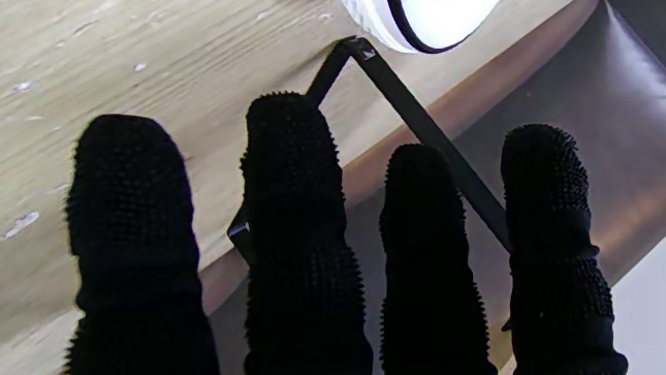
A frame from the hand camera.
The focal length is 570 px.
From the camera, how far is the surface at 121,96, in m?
It's roughly 0.196 m from the lens.
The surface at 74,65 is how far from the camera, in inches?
Estimated at 6.7 in.
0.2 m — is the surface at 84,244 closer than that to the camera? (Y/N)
Y
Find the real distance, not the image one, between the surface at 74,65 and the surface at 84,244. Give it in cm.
Around 9.5 cm.
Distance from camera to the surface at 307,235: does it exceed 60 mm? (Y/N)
Y
